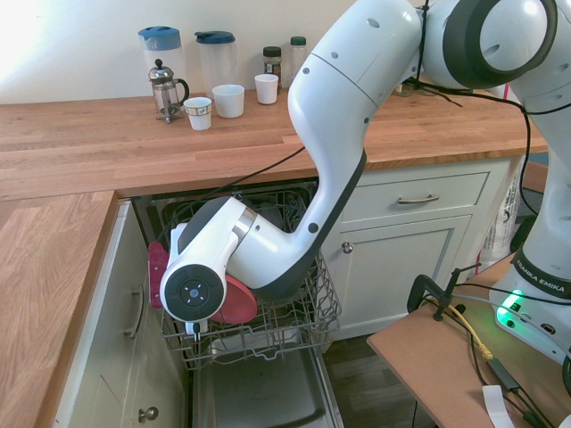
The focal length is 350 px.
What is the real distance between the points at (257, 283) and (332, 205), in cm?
15.5
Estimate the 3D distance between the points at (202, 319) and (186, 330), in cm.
2.9
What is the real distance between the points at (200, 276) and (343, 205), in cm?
20.1
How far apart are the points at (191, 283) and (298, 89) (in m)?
0.260
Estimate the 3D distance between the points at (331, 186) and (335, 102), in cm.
10.5
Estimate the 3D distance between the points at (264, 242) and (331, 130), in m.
0.179
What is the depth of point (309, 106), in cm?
39.3
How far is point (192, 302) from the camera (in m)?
0.423
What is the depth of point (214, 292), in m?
0.428
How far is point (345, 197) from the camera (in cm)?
45.1
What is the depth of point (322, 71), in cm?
38.0
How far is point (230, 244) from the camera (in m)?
0.461
